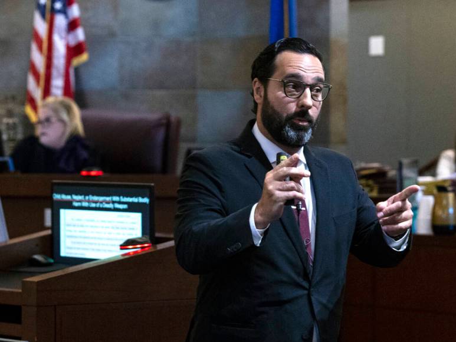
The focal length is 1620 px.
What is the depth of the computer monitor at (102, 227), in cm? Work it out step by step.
Opposite edges: (51, 222), (154, 222)
Real size ≈ 34.0 cm
Apparent size = 154 - 51 = 103 px
Distance = focal length · real size / apparent size = 1620 · 34.0 / 103 = 534.8 cm
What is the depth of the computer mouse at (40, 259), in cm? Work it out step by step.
Opposite edges: (29, 260), (54, 260)
Real size ≈ 8.2 cm
Apparent size = 54 - 29 = 25 px
Distance = focal length · real size / apparent size = 1620 · 8.2 / 25 = 531.4 cm
